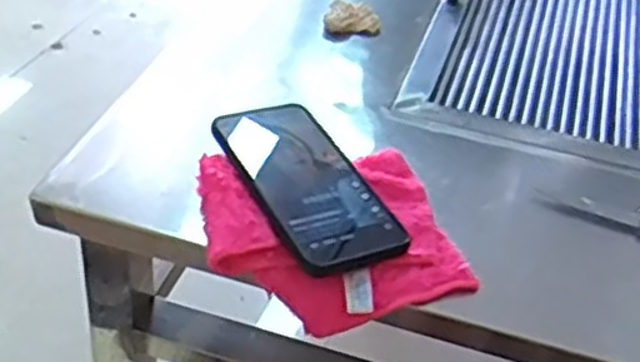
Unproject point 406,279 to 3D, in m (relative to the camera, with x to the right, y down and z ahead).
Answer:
(0.052, 0.059, 0.495)

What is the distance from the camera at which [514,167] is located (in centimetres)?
59.9

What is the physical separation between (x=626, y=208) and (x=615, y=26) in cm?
53.4

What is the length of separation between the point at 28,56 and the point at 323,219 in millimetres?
1386

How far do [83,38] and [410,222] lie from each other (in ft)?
4.760

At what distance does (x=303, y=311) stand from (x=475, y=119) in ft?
0.808

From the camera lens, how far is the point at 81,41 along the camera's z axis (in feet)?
5.912

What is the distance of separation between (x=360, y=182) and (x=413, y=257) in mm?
64

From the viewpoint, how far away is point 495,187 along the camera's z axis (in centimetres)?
58.2

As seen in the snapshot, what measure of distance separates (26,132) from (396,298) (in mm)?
1197

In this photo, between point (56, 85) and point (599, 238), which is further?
point (56, 85)

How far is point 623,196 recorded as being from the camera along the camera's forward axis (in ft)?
1.923

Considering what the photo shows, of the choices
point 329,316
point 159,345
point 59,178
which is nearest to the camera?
point 329,316

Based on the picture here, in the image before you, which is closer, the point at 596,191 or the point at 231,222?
the point at 231,222

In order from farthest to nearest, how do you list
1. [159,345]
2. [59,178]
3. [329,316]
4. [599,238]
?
[59,178] > [159,345] > [599,238] > [329,316]

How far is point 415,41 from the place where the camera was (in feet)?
2.442

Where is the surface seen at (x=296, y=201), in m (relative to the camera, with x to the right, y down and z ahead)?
(-0.014, 0.013, 0.513)

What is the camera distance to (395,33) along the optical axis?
0.756 meters

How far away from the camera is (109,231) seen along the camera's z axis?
0.532 meters

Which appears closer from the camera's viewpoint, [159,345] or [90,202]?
[159,345]

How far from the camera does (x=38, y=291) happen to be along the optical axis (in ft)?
3.988

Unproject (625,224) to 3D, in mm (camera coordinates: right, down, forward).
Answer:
(205, 30, 559)

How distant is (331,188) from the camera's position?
52.9cm
